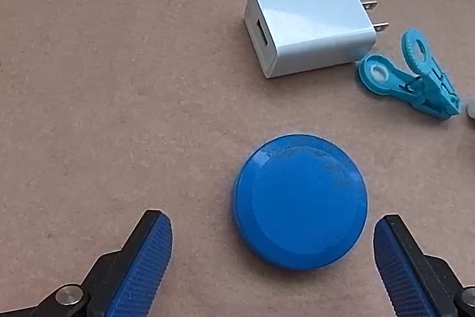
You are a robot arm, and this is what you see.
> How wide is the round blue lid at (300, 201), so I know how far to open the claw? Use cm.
The breadth of the round blue lid at (300, 201) is about 4.9 cm.
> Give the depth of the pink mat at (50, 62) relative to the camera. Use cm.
The pink mat at (50, 62) has a depth from the camera of 14.3 cm.
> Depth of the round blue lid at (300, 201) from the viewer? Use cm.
In camera coordinates, the round blue lid at (300, 201) has a depth of 13.3 cm.
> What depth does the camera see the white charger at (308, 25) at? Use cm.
The white charger at (308, 25) is at a depth of 15.1 cm.
